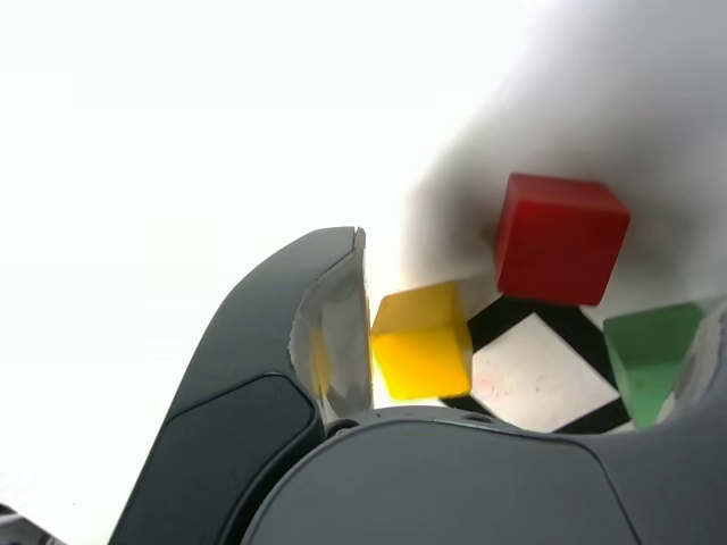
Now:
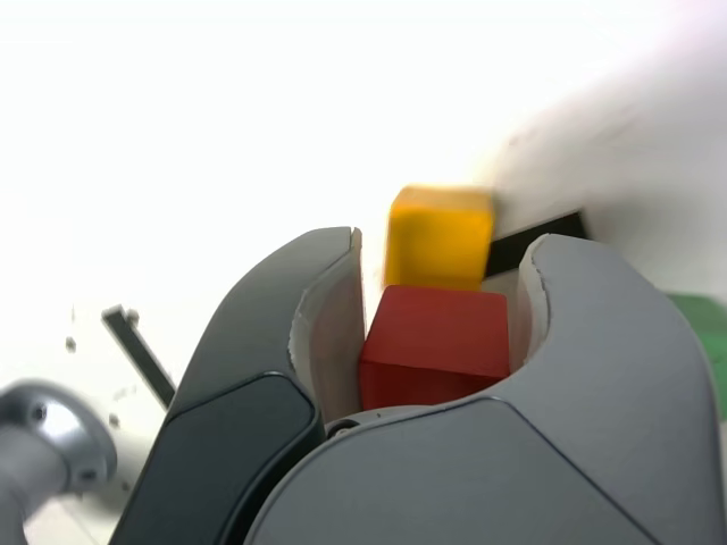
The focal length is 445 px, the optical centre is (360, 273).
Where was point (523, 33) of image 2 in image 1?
[421, 157]
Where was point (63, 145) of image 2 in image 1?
[124, 348]
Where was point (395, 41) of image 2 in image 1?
[325, 198]
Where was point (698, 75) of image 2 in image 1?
[584, 136]
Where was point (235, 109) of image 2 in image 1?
[231, 285]
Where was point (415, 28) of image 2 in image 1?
[335, 184]
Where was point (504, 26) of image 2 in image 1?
[404, 158]
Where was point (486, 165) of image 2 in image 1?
[441, 261]
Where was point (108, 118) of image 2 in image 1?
[146, 320]
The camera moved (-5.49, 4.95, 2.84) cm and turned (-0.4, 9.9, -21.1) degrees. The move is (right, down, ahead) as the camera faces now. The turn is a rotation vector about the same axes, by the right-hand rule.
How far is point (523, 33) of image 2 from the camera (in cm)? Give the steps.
In image 1: (421, 157)
Lens distortion: small
With the camera's turn undone = (421, 157) rotated by (0.4, -9.9, 21.1) degrees = (383, 171)
Shift in x = 383 - 523 = -140 px
Pixels from centre = 383 - 360 = 23 px
Depth = (focal length × move right - pixels from centre × move ahead) / shift = (445 × (-5.49) - 23 × 2.84) / (-140) = (-2443.05 - 65.32) / (-140) = -2508.37 / (-140) = 17.9 cm
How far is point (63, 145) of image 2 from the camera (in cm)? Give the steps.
In image 1: (124, 348)
Lens distortion: small
With the camera's turn undone = (124, 348) rotated by (0.4, -9.9, 21.1) degrees = (3, 238)
Shift in y = 238 - 145 = 93 px
Pixels from centre = 238 - 273 = -35 px
Depth = (focal length × move down - pixels from centre × move ahead) / shift = (445 × 4.95 - (-35) × 2.84) / 93 = (2202.75 - (-99.4)) / 93 = 2302.15 / 93 = 24.8 cm
